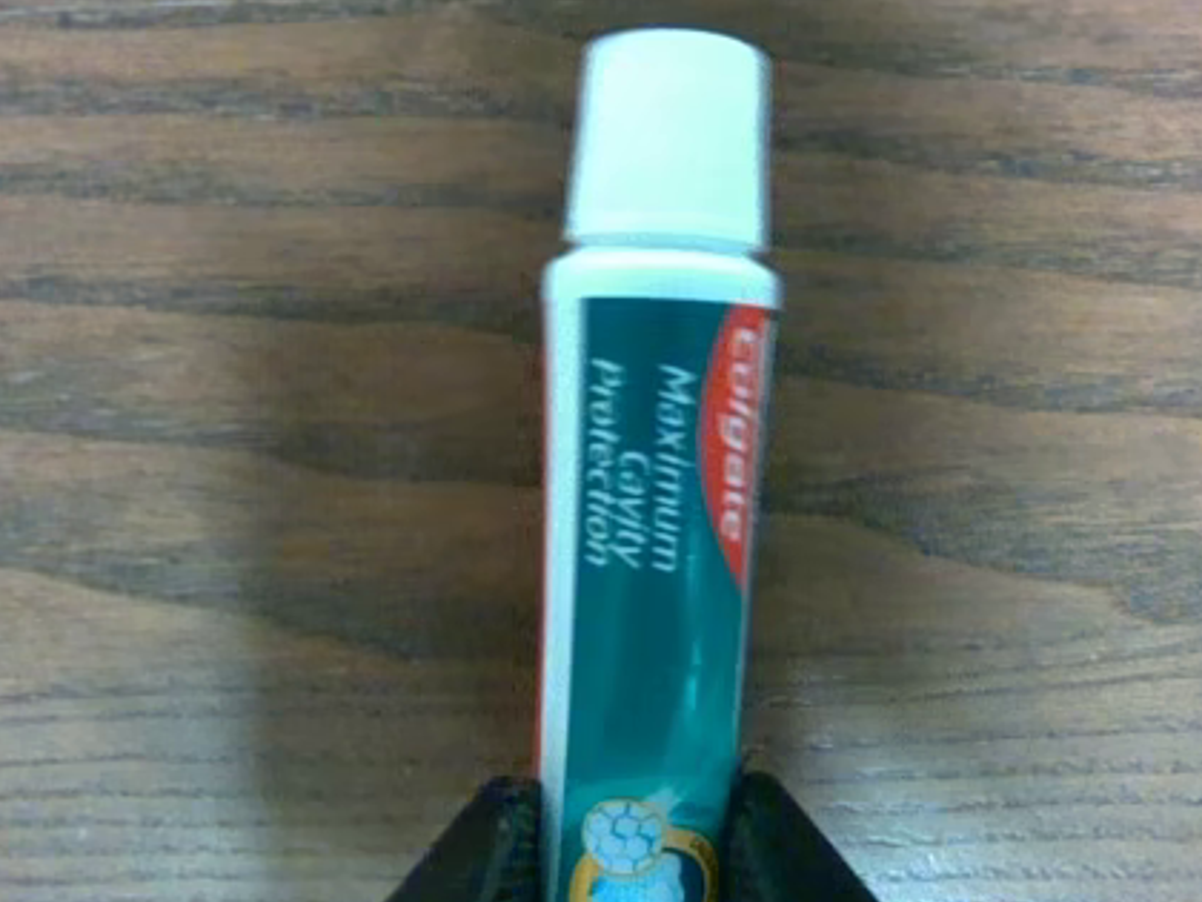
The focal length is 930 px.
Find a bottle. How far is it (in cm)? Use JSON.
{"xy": [665, 296], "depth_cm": 8.0}
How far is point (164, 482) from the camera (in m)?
0.103
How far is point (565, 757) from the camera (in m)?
0.082
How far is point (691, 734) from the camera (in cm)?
8.2
